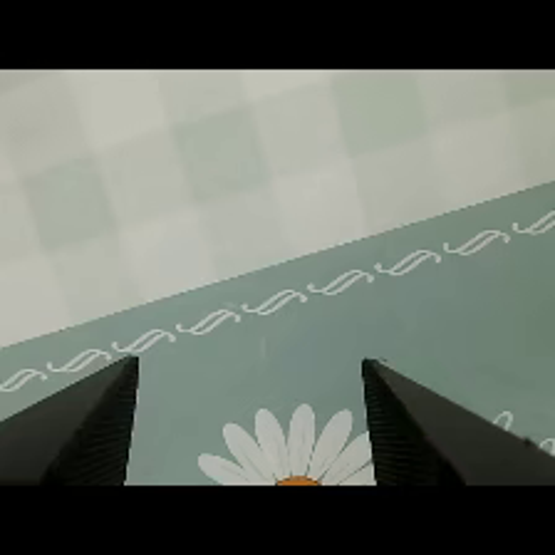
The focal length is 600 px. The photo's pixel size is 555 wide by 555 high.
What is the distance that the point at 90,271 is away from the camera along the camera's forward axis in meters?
0.29

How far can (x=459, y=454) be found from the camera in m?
0.08

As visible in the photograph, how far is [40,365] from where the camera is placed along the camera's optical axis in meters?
0.30

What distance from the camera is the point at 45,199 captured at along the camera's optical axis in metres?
0.29

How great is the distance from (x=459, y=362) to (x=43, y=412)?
0.25 meters

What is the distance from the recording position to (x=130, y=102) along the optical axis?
0.28 metres

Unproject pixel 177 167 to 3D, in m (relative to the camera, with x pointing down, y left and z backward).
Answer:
(-0.057, 0.039, -0.283)

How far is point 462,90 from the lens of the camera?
27.6 cm

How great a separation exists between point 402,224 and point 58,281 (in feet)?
0.56

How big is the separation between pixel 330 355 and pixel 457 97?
137 mm

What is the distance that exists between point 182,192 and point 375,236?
9.6 centimetres

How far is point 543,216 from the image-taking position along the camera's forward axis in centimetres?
28.8

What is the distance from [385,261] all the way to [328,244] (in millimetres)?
29

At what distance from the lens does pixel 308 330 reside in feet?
0.98

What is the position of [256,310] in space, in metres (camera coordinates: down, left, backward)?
(0.012, 0.001, -0.297)

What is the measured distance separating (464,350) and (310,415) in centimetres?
8.4

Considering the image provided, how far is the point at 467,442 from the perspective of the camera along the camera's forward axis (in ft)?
0.26

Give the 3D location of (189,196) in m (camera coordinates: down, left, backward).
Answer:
(-0.043, 0.033, -0.286)
